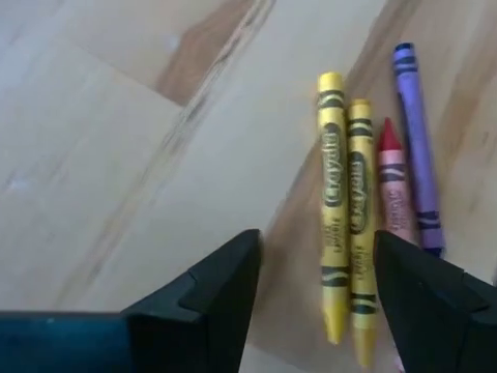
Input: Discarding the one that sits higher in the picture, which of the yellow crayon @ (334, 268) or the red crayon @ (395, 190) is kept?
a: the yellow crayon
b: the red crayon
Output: a
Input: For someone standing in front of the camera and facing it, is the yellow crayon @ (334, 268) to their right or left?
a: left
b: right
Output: a
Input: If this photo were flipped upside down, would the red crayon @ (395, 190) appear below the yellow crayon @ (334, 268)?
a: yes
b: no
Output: a
